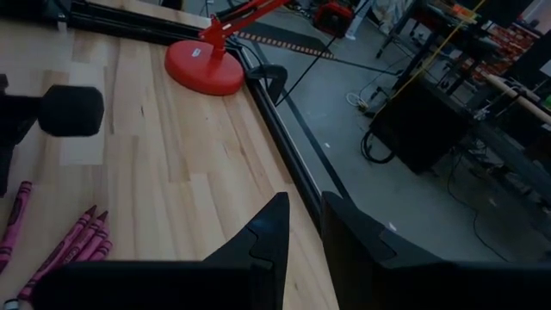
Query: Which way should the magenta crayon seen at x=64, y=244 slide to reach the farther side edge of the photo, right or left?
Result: right
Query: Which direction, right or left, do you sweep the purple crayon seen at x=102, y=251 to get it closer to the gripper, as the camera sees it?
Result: right
